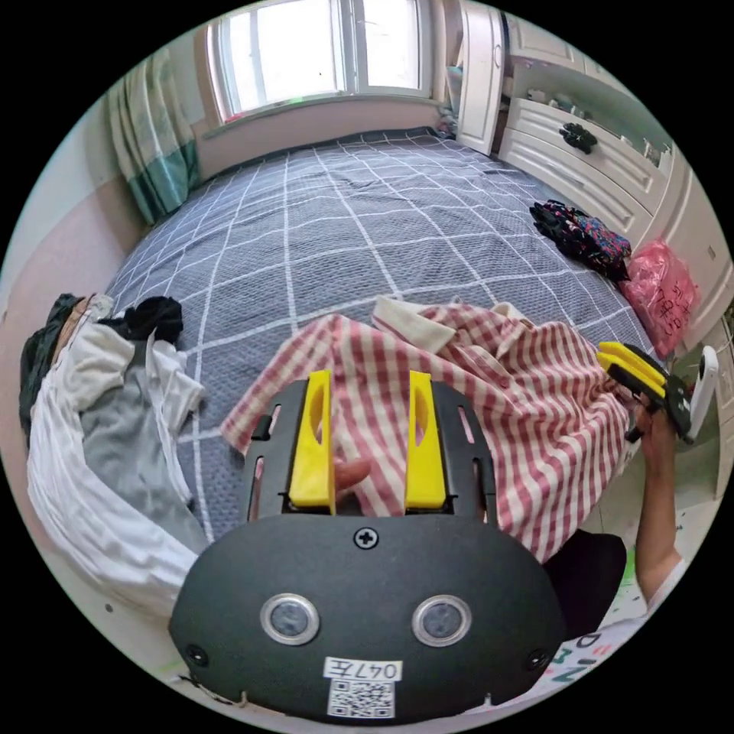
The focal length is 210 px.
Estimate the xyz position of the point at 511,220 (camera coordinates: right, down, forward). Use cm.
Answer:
(45.1, -48.2, 48.9)

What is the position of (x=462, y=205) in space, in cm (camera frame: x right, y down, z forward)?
(29.3, -52.2, 51.3)

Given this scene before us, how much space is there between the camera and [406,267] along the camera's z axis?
39.2cm

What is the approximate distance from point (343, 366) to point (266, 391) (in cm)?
10.7

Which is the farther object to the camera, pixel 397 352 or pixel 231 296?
pixel 231 296

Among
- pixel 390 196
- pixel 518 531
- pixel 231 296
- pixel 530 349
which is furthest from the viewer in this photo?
pixel 390 196

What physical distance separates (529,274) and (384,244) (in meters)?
0.344

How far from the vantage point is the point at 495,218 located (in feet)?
1.597

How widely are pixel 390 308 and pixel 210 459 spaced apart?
1.101 feet

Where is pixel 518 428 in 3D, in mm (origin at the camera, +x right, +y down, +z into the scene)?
(199, 75, 242)

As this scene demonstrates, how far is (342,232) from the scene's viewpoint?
443mm

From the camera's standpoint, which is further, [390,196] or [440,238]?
[390,196]

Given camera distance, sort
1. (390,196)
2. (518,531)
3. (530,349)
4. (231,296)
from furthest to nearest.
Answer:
(390,196) > (231,296) > (530,349) > (518,531)

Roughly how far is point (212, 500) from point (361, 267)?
456 millimetres

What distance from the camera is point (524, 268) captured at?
39.5 centimetres

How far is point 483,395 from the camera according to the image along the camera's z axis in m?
0.245

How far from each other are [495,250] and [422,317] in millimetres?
348

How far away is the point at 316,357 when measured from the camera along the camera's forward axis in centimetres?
27.4

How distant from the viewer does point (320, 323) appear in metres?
0.286

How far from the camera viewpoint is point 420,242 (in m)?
0.426

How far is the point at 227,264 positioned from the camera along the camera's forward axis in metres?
0.409

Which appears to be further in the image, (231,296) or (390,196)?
(390,196)

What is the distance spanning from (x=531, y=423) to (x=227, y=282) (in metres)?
0.608
